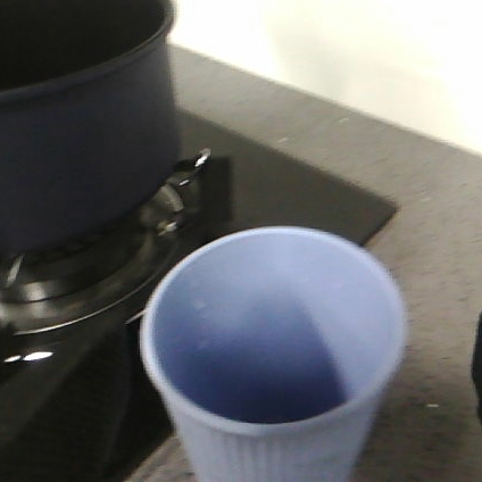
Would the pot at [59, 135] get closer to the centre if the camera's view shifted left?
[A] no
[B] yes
B
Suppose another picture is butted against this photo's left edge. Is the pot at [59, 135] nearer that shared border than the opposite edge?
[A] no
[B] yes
B
